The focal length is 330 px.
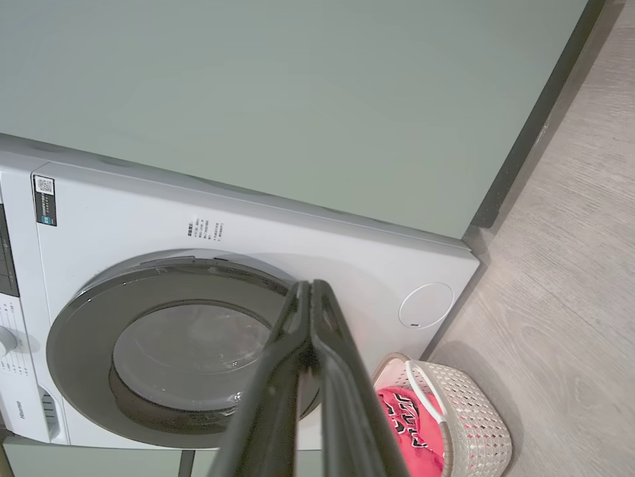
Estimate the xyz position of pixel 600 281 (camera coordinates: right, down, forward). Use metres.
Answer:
(0.387, 0.059, 0.438)

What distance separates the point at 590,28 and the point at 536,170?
0.712ft

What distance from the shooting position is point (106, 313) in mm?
474

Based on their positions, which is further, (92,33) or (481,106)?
(481,106)

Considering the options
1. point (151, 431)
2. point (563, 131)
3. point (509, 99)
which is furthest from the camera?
point (151, 431)

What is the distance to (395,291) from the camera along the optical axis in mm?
596

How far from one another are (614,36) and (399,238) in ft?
1.431

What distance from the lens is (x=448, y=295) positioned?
630mm

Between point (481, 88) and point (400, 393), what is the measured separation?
54.2cm

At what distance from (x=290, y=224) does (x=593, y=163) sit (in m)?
0.458

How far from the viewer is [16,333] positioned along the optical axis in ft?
1.652

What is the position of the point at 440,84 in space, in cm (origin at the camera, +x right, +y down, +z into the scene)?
(16.7, -21.0, 46.1)

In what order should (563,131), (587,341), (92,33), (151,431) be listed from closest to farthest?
(92,33), (587,341), (563,131), (151,431)

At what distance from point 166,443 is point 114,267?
1.373ft

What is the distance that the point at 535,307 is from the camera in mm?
519

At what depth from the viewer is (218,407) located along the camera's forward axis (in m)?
0.671

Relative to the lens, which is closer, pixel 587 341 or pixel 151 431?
pixel 587 341

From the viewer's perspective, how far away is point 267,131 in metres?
0.445

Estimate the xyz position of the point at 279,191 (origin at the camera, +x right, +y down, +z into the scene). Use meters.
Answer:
(-0.056, -0.068, 0.484)

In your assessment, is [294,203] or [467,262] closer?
[294,203]

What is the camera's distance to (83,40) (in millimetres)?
363

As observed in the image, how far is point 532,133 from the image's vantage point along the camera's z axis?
21.14 inches

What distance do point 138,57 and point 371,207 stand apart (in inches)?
14.30
